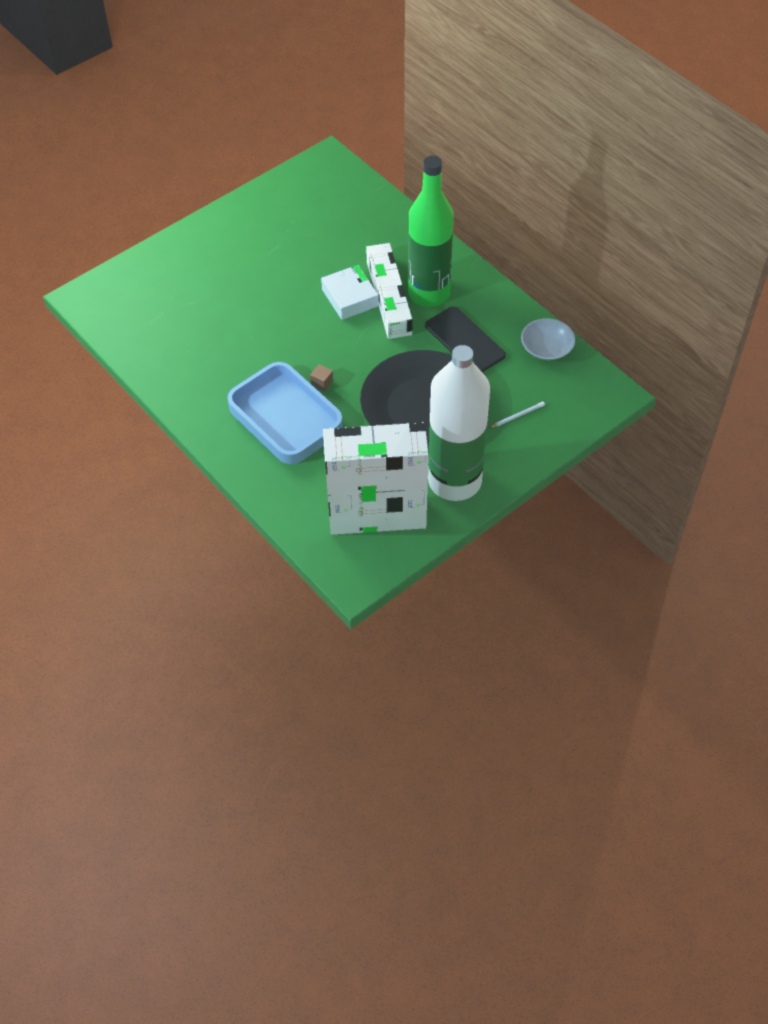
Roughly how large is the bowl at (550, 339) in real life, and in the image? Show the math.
Actual size ≈ 9.2 cm
Endpoints: (521, 339), (574, 339)
Size in the image = 574 - 521 = 53 px
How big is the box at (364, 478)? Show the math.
Actual size ≈ 15.0 cm
Endpoints: (327, 481), (427, 475)
Size in the image = √((427 - 327)² + (481 - 475)²) = 100 px
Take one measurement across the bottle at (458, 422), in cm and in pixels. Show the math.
Actual size ≈ 8.4 cm
Endpoints: (430, 421), (486, 424)
Size in the image = √((486 - 430)² + (424 - 421)²) = 56 px
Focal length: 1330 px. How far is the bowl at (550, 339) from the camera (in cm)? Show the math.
Distance from the camera = focal length × actual size / size in the image = 1330 × 9.2 / 53 = 230.9 cm
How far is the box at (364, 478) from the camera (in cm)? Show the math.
Distance from the camera = focal length × actual size / size in the image = 1330 × 15.0 / 100 = 199.5 cm
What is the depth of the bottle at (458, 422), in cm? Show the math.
Distance from the camera = focal length × actual size / size in the image = 1330 × 8.4 / 56 = 199.5 cm
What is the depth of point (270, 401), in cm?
226.4
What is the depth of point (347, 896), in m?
2.531
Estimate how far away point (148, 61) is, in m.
3.937
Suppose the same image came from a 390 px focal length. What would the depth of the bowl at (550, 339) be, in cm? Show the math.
Distance from the camera = focal length × actual size / size in the image = 390 × 9.2 / 53 = 67.7 cm
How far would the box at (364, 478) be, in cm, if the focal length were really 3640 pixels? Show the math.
Distance from the camera = focal length × actual size / size in the image = 3640 × 15.0 / 100 = 546.0 cm
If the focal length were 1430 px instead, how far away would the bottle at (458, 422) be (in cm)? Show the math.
Distance from the camera = focal length × actual size / size in the image = 1430 × 8.4 / 56 = 214.5 cm
